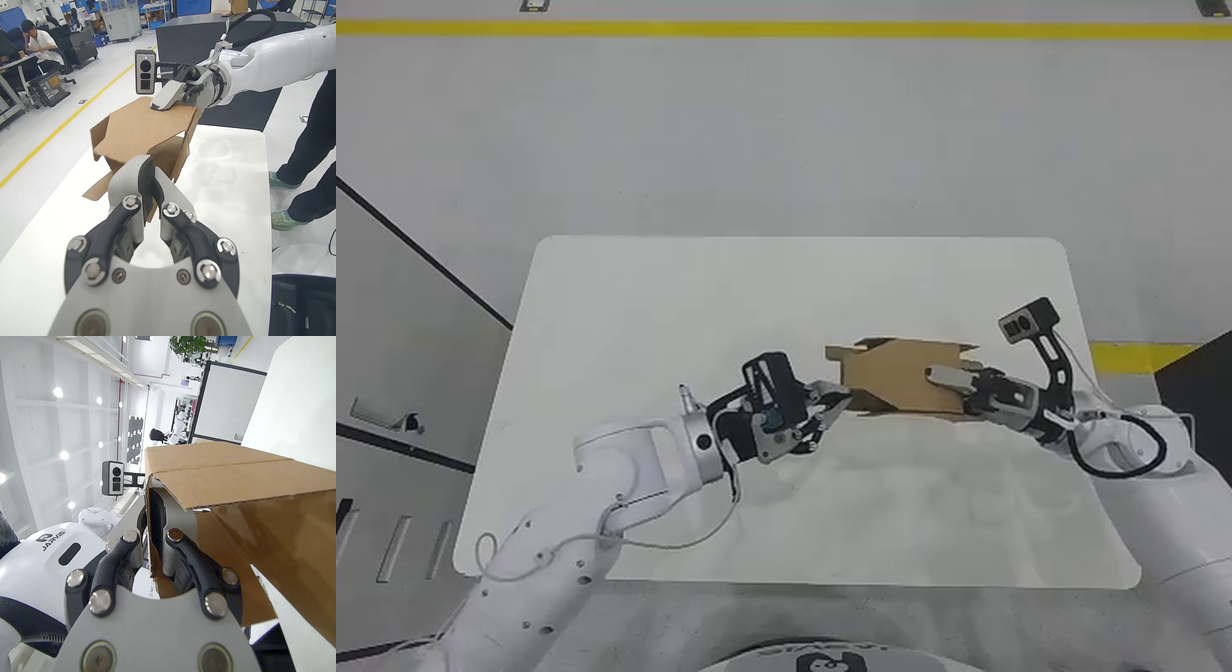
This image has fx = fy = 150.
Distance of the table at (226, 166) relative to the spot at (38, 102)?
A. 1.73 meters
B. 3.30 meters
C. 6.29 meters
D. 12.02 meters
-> B
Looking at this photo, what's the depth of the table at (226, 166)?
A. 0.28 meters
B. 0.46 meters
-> B
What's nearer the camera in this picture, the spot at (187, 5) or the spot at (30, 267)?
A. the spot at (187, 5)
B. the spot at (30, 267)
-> B
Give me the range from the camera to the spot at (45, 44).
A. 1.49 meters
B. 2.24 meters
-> B
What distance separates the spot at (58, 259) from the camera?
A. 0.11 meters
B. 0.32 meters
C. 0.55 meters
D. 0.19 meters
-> B
